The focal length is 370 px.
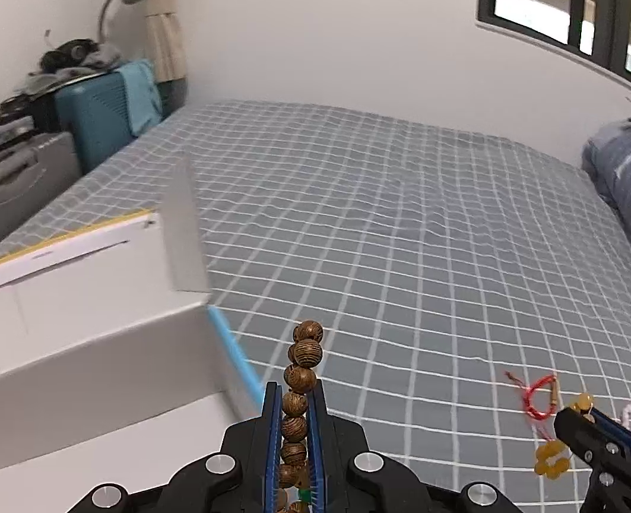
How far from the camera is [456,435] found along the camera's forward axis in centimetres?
31.1

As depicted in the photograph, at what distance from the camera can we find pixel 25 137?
69.3 cm

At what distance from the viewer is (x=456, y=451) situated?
0.969 feet

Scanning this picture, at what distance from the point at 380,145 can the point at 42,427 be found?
3.168ft

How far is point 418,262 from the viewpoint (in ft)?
1.876

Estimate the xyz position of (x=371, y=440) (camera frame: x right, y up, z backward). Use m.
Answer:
(0.055, -0.168, -0.305)

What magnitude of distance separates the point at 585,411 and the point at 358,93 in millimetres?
1136

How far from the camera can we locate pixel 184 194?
0.940ft

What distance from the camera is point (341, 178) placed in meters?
0.825

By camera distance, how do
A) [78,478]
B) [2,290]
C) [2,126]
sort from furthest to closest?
[2,126] → [2,290] → [78,478]

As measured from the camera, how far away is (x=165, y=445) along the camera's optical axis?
10.90 inches

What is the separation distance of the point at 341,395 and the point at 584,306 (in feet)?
1.622

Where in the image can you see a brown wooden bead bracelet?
[301, 386]

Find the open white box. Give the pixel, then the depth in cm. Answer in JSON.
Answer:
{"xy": [56, 370], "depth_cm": 21.2}

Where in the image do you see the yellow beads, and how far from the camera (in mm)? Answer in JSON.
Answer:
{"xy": [552, 459], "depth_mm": 156}

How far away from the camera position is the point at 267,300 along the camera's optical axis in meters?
0.462

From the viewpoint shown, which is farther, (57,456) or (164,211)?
(164,211)

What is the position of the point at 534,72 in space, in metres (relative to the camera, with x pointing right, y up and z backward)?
(0.701, 0.616, -0.908)

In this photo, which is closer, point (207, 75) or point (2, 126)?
point (2, 126)

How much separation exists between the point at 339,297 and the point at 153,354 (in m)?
0.272
